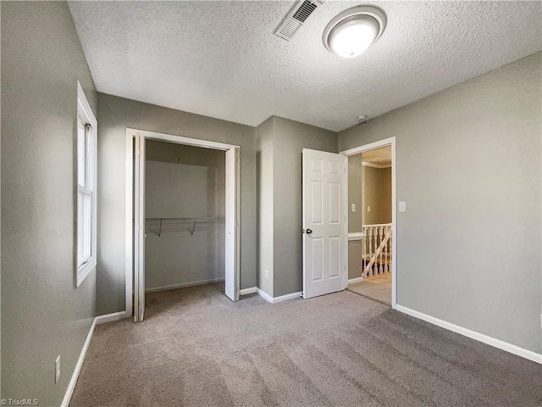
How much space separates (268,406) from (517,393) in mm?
1659

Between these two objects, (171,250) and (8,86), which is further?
(171,250)

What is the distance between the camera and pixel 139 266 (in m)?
2.61

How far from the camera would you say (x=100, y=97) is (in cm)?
257

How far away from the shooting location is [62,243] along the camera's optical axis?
4.68 feet

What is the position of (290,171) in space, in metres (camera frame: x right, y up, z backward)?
(0.28, 0.45, -3.32)

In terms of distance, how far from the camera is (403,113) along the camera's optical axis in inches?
112

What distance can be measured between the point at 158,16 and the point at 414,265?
10.8 ft

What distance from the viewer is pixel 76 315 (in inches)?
68.5

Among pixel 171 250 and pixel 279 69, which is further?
pixel 171 250

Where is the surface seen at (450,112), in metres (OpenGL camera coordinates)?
(1.85, 0.94, -2.41)

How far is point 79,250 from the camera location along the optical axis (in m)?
1.97

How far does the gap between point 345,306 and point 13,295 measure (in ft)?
9.84

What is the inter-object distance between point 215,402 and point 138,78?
9.07ft

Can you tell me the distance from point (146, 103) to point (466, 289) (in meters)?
4.00

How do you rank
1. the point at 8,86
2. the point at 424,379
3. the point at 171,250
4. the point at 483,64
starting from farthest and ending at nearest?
1. the point at 171,250
2. the point at 483,64
3. the point at 424,379
4. the point at 8,86

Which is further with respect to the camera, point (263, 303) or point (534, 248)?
point (263, 303)

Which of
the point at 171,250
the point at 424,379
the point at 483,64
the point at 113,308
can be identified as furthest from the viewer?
the point at 171,250

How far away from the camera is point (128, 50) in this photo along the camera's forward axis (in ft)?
6.17

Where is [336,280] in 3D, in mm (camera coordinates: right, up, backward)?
(993, -1159, -3545)

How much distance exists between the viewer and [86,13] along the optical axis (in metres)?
1.54

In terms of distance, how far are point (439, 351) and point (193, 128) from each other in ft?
11.6

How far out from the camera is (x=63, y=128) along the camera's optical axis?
1455 millimetres
